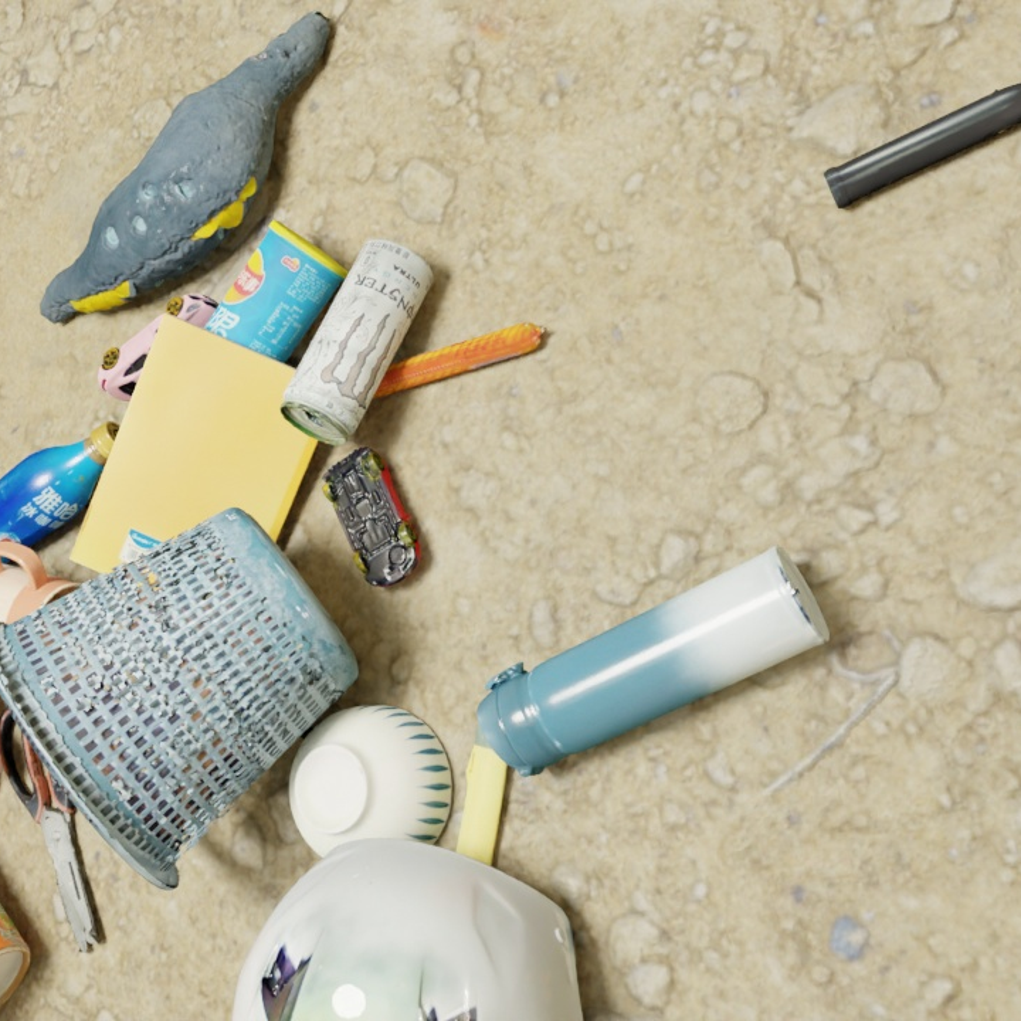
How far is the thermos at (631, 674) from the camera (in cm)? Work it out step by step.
Edge pixels: (476, 741), (809, 588)
Physical size across the view ≈ 22.8 cm
Size in pixels = sqrt((809 - 476)^2 + (741 - 588)^2) = 366 px
Focal length ≈ 1300 px
Distance = focal length * physical size / size in pixels = 1300 * 22.8 / 366 = 81.0 cm
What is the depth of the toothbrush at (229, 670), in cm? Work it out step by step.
Edge pixels: (149, 681), (331, 681)
Physical size across the view ≈ 13.9 cm
Size in pixels = 331 - 149 = 182 px
Distance = focal length * physical size / size in pixels = 1300 * 13.9 / 182 = 99.3 cm
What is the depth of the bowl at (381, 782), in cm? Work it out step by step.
Edge pixels: (288, 781), (453, 781)
Physical size across the view ≈ 11.3 cm
Size in pixels = 453 - 288 = 165 px
Distance = focal length * physical size / size in pixels = 1300 * 11.3 / 165 = 89.0 cm
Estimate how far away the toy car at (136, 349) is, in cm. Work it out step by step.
Edge pixels: (103, 390), (200, 294)
Physical size across the view ≈ 11.2 cm
Size in pixels = sqrt((200 - 103)^2 + (390 - 294)^2) = 136 px
Distance = focal length * physical size / size in pixels = 1300 * 11.2 / 136 = 107.1 cm
